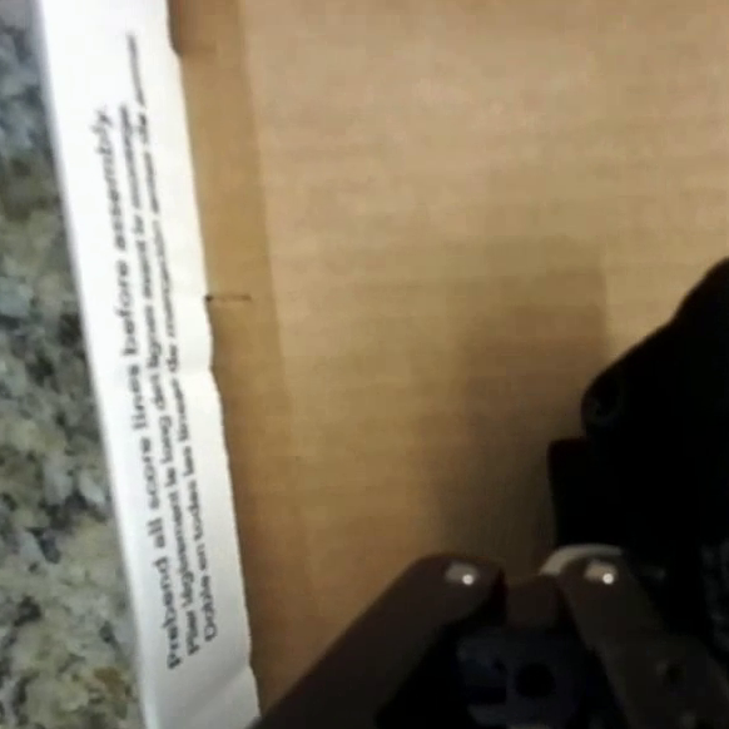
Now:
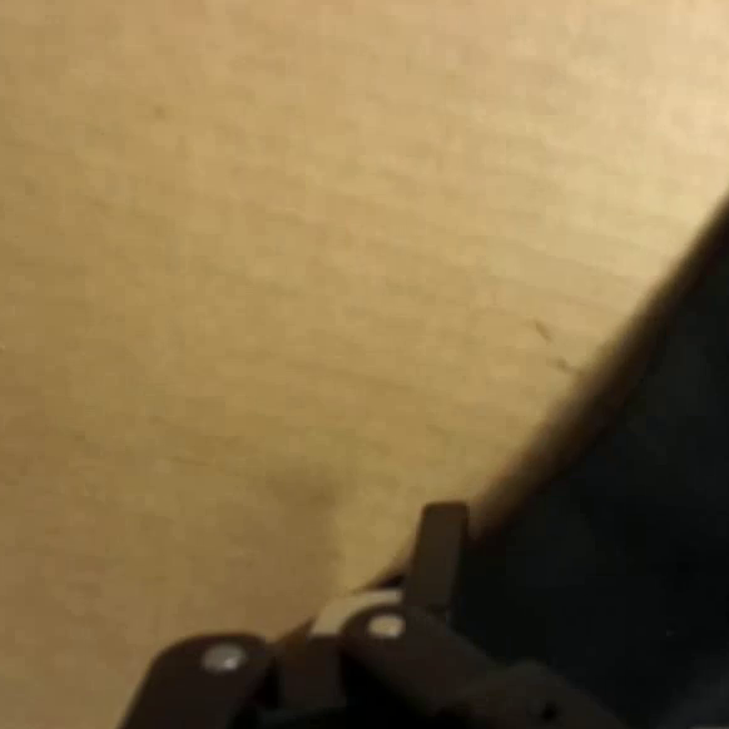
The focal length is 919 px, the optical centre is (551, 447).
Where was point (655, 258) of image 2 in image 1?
out of view
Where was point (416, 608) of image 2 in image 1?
on the gripper
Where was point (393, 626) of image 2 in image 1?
on the gripper
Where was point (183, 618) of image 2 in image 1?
out of view
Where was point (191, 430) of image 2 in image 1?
out of view
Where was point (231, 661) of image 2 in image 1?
on the gripper
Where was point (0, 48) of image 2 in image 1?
out of view
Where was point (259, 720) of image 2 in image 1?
on the gripper
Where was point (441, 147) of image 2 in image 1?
out of view
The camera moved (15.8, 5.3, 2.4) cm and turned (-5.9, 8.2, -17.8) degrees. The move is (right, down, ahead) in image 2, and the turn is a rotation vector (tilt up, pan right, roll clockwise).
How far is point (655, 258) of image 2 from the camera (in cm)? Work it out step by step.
In image 1: out of view, so can't triangulate
Depth ≈ 18.7 cm
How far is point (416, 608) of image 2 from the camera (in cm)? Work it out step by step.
In image 1: it moves with the camera, so can't triangulate
Depth ≈ 12.1 cm
